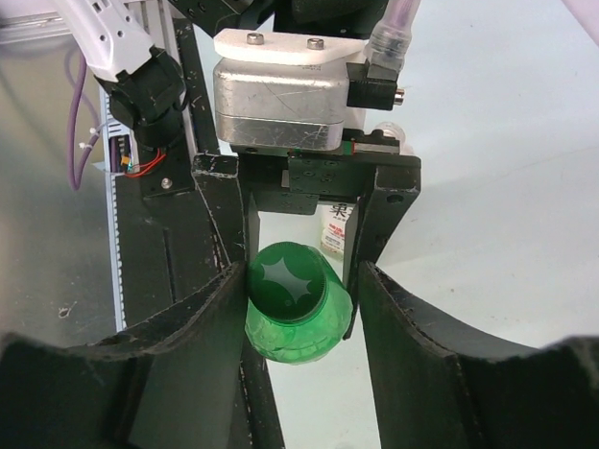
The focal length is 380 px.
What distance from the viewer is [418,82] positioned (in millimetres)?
619

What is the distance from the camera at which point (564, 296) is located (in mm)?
473

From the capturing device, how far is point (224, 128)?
0.12 m

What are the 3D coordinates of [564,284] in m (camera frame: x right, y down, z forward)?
(0.347, 0.079, 0.480)

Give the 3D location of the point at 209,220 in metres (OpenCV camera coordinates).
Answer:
(-0.120, -0.006, 0.505)

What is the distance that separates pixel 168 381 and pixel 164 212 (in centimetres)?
47.0

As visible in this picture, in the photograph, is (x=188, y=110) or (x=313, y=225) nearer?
(x=313, y=225)

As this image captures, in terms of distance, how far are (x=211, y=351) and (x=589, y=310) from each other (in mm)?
547

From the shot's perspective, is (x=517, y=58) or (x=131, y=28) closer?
(x=131, y=28)

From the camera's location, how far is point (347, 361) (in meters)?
0.44

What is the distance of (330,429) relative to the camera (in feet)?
1.33

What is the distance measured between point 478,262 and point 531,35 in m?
0.48

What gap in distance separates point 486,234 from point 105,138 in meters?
0.56

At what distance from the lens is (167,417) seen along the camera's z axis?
6.5 centimetres

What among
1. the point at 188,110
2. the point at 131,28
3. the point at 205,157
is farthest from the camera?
the point at 188,110

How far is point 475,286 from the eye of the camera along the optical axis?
1.560ft

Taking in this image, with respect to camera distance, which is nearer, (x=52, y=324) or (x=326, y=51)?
(x=326, y=51)

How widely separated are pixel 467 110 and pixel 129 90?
497 mm

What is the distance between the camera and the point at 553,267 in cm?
48.9

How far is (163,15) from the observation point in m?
0.67

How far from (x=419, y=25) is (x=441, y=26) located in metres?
0.04

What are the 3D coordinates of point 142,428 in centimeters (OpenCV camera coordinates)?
(-2.5, 3.3, 6.0)

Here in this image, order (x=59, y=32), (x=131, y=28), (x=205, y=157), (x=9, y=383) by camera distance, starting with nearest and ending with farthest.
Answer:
(x=9, y=383) → (x=205, y=157) → (x=131, y=28) → (x=59, y=32)
